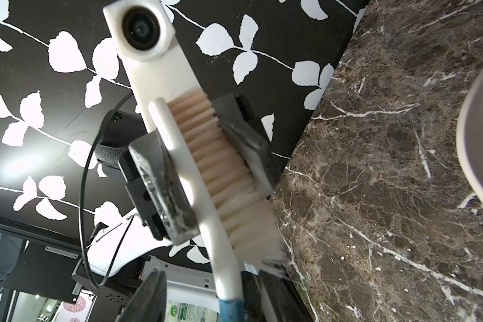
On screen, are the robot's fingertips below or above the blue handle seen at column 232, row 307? above
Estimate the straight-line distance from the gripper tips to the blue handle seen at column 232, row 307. approximately 16 mm
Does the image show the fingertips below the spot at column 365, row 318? no
